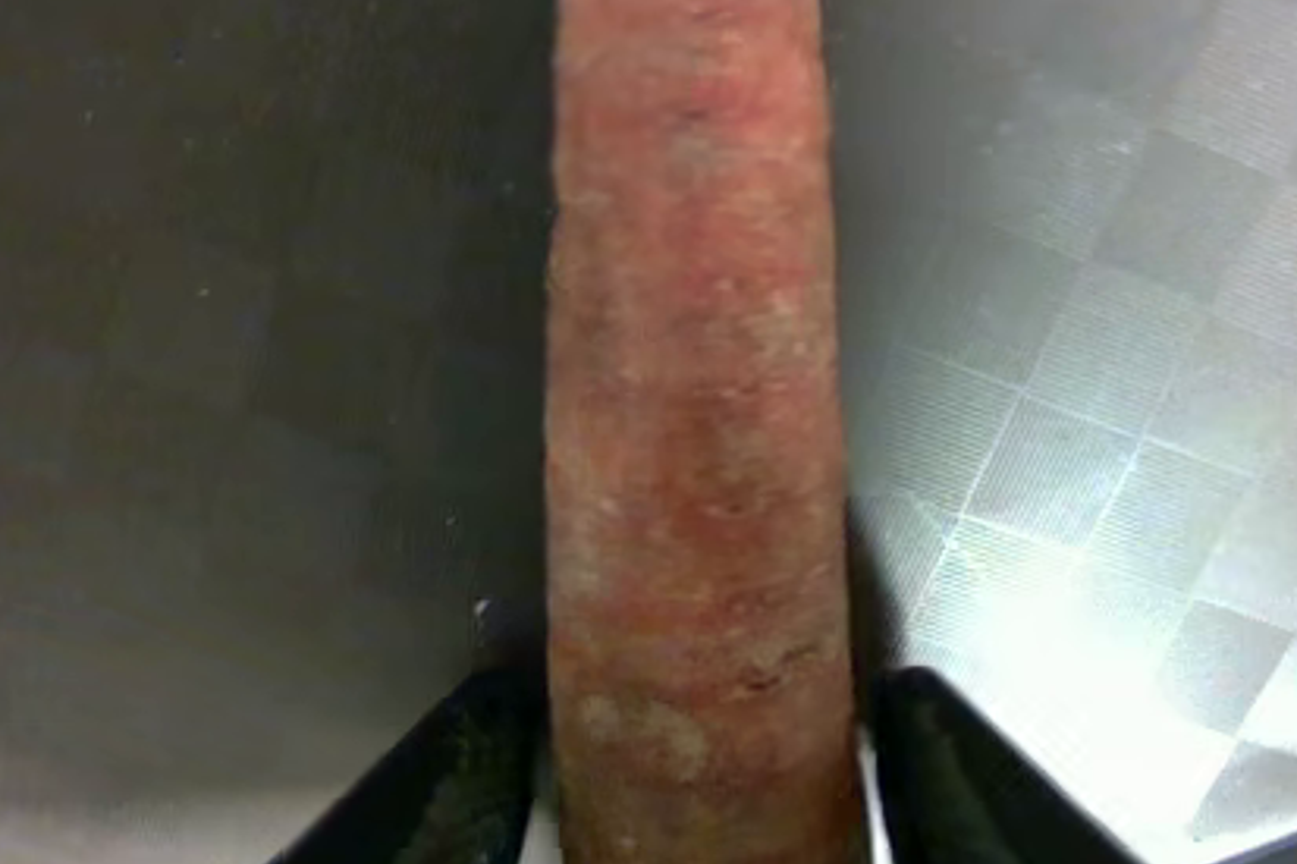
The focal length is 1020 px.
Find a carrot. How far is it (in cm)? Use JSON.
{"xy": [695, 441], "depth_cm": 7.0}
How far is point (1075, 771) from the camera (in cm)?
10.3
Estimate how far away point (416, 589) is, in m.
0.093
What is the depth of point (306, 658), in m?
0.095
